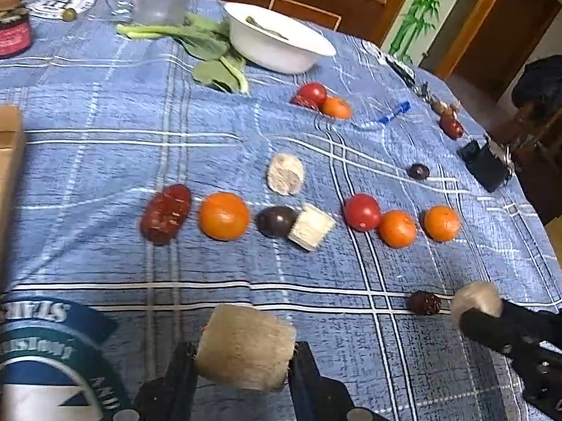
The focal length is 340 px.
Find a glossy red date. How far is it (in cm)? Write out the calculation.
Position in the image: (162, 220)
Endpoints: (149, 203), (183, 222)
Size in the image = √((183 − 149)² + (222 − 203)²) = 39 px
Real size ≈ 2.4 cm
Depth = focal length × real size ÷ size in the image = 340 × 2.4 ÷ 39 = 20.9 cm
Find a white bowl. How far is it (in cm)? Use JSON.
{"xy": [289, 56], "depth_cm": 34.5}
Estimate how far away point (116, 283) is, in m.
0.19
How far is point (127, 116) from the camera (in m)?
0.27
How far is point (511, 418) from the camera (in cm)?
20.6
